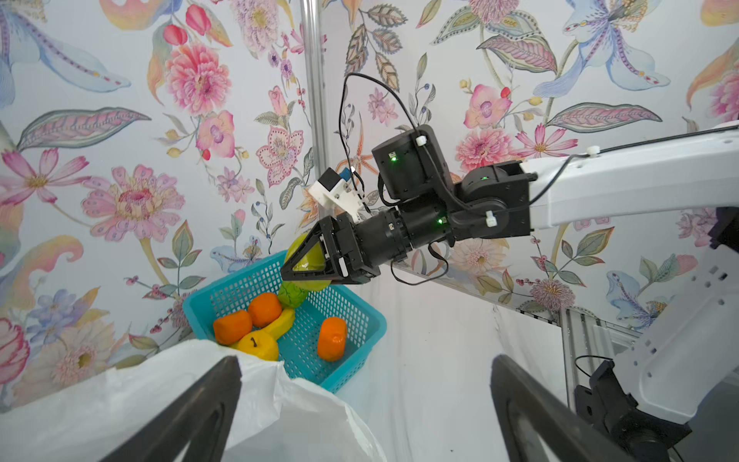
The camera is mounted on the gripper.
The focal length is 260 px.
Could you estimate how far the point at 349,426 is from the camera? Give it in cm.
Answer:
about 20.8 cm
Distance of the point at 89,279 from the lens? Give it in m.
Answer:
about 0.448 m
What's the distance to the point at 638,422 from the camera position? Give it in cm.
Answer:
about 31.6 cm
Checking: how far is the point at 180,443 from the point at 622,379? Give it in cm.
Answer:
about 48.3 cm
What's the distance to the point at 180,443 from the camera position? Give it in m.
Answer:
about 0.066 m
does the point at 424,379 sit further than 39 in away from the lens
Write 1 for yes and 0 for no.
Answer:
0
